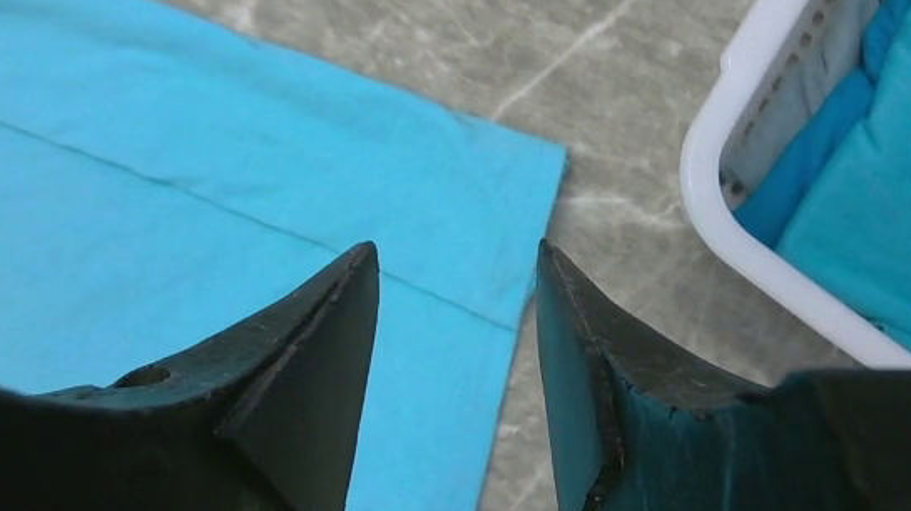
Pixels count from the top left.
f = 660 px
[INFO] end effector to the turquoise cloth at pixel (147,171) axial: 0.120 m
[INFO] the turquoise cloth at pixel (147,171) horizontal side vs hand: left
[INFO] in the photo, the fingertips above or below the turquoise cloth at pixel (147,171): below
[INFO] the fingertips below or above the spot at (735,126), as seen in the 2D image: below
